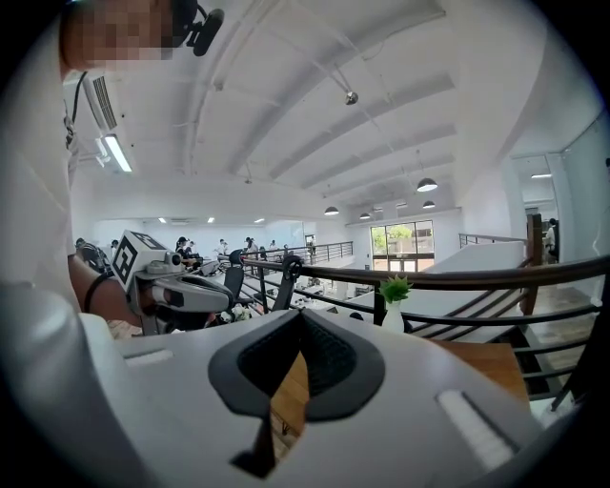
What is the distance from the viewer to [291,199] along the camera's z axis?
581.7 centimetres

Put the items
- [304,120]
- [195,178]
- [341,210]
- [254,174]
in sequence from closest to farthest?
[304,120], [195,178], [254,174], [341,210]

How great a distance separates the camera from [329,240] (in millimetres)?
6535

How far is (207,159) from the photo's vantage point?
3369mm

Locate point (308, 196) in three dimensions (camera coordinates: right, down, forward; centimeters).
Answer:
(33.7, -191.3, 614.4)

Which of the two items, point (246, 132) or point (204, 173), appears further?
point (204, 173)

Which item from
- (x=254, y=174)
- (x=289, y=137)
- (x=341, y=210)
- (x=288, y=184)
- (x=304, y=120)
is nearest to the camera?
(x=304, y=120)

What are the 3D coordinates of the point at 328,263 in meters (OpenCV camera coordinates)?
(1.270, 1.052, 6.489)

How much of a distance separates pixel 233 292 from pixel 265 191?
4.639 metres

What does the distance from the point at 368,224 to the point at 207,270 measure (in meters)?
6.618

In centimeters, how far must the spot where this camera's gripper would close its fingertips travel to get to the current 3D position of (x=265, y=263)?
164.2

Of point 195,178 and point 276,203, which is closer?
point 195,178

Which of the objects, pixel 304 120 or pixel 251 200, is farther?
pixel 251 200

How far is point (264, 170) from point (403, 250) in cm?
696.4

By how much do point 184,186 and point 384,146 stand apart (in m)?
6.447

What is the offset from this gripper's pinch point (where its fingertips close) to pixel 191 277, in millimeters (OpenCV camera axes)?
(-172, 8, 93)

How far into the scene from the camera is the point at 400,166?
13.660 ft

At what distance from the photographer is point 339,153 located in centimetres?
398.1

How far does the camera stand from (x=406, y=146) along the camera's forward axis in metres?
3.098

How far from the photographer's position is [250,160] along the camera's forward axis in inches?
155.63

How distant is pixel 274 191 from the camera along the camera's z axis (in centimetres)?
550.4

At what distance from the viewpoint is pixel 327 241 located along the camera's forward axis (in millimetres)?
6518

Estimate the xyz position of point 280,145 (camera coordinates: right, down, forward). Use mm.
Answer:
(-538, -2587, 3491)

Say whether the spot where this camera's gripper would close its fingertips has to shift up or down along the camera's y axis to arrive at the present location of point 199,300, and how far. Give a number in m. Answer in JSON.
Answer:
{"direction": "down", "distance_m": 0.024}

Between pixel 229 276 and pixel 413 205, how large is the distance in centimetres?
741.4

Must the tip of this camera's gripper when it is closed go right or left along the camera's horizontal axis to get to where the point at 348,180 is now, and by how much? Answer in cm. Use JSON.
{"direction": "right", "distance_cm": 193.3}

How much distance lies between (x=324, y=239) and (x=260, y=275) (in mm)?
4937
